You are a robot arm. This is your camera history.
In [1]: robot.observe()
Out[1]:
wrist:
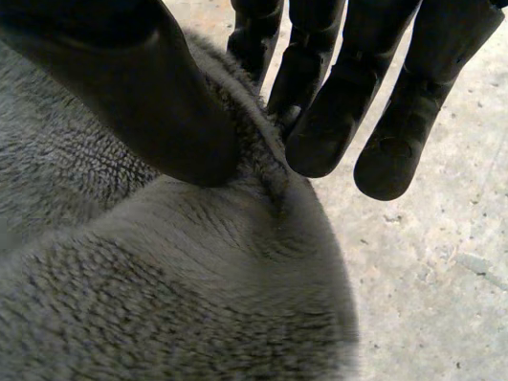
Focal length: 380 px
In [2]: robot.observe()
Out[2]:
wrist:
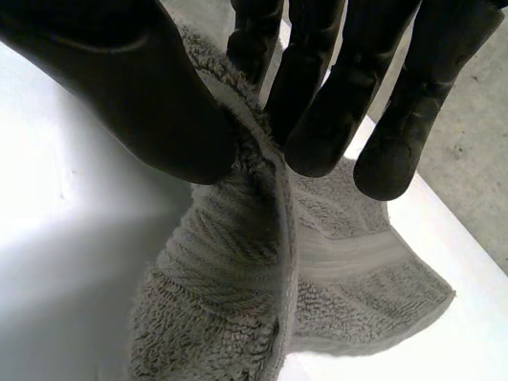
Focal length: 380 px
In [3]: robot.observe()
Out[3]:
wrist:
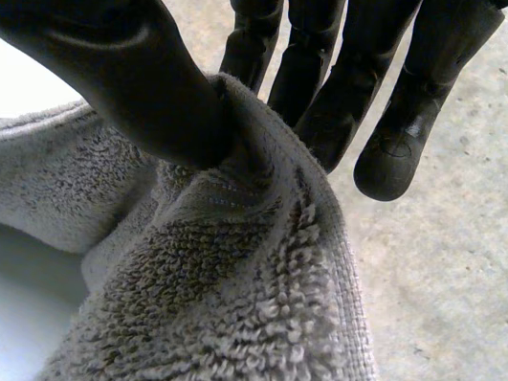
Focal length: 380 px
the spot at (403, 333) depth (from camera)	64 cm
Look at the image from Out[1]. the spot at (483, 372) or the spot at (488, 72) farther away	the spot at (488, 72)
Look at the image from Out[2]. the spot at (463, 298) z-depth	42 cm
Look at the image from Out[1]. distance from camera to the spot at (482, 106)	58 cm
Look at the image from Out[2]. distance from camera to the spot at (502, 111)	59 cm
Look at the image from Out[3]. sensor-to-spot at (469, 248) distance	60 cm
